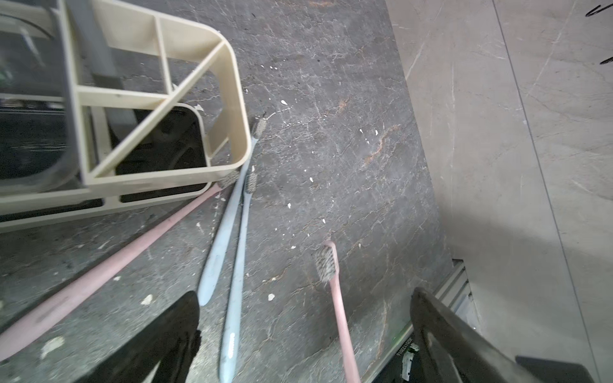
1. Relative to my fingertips, how far to the side is the grey toothbrush at <211, 272> in centimeters?
8.8 cm to the left
2. How far to go forward till I'm level with the grey toothbrush at <211, 272> in centimeters?
8.1 cm
3. left or right to line up w/ the pale pink toothbrush at <58, 306>?
left
4. If the hand keeps moving straight where it points, how far until the fingertips are level with the pale pink toothbrush at <58, 306> in centimeters?
3.1 cm
